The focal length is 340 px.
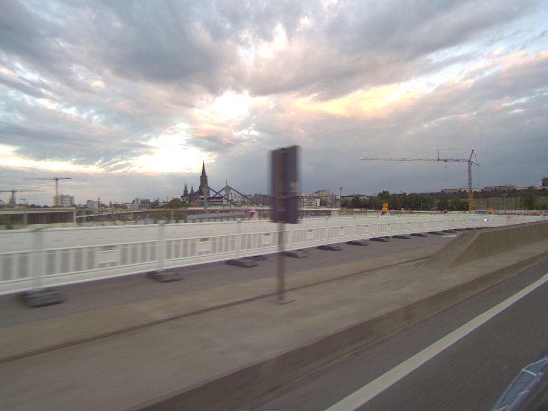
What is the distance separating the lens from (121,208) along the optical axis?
48.1 feet

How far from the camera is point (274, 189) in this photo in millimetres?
4406

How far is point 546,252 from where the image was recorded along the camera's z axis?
9.14m

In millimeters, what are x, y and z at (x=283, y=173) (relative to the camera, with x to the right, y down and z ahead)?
(115, -392, 4313)

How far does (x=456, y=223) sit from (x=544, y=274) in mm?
16282

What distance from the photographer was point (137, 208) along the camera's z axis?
15152 millimetres

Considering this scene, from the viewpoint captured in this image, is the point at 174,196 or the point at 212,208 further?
the point at 174,196

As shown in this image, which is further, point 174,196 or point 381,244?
point 174,196

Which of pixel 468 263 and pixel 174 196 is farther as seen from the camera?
pixel 174 196

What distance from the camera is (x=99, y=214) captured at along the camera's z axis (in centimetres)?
1394

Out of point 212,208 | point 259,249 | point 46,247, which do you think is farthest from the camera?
point 212,208

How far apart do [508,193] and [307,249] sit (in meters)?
46.0

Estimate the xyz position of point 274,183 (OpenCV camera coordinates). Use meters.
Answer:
(0.00, -0.29, 4.53)

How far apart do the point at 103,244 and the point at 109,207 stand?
9338 mm

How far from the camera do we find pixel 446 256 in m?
7.09

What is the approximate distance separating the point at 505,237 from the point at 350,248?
14.2ft

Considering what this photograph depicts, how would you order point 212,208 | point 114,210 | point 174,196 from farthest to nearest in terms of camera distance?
point 174,196 → point 212,208 → point 114,210

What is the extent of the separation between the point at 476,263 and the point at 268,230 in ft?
15.8

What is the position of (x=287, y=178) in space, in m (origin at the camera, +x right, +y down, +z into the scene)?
(0.16, -0.33, 4.31)

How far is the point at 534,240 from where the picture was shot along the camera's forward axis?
10835mm

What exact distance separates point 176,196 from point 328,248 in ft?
183

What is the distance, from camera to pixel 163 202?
62.3 meters

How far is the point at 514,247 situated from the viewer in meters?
9.52
